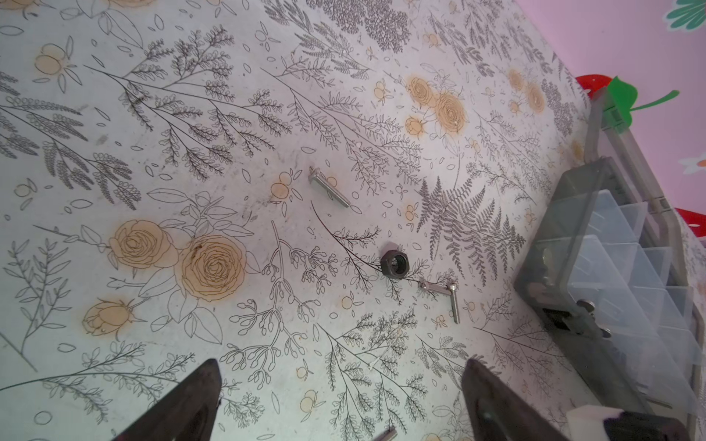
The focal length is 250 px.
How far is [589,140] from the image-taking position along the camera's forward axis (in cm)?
32.6

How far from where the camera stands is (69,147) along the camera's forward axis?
5.41 inches

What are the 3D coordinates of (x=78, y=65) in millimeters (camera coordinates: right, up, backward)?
(-155, 89, -144)

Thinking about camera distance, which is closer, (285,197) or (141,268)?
(141,268)

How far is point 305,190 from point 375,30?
0.553ft

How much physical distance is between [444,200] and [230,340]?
212 millimetres

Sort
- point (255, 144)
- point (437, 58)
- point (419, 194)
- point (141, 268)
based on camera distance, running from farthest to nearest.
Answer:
point (437, 58), point (419, 194), point (255, 144), point (141, 268)

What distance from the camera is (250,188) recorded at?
0.568 ft

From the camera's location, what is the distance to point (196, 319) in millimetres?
151

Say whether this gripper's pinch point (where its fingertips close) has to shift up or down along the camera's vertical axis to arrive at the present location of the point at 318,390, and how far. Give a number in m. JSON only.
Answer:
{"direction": "down", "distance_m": 0.056}

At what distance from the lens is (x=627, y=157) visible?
0.406 m

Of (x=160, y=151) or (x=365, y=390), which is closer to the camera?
(x=160, y=151)

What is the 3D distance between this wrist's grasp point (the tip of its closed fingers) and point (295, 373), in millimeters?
92

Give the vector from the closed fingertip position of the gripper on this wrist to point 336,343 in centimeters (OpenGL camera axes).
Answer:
(-0.7, -3.0, -8.8)

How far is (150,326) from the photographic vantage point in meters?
0.142

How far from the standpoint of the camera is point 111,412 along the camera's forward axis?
131 millimetres

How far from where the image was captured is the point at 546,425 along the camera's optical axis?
0.209ft

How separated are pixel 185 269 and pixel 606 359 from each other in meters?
0.383

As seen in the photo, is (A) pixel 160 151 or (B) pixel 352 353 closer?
(A) pixel 160 151

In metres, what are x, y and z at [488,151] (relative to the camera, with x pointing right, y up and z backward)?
(0.162, 0.081, -0.279)

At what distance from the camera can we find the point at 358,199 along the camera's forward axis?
8.10 inches

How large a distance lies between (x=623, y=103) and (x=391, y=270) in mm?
528

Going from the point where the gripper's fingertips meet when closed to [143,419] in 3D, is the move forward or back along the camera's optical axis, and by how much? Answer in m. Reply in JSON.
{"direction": "back", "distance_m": 0.029}

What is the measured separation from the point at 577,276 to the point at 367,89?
0.928 ft

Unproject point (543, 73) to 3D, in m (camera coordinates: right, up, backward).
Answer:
(0.279, 0.204, -0.348)

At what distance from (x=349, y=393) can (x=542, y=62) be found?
1.525ft

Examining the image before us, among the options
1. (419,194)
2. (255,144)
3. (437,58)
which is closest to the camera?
(255,144)
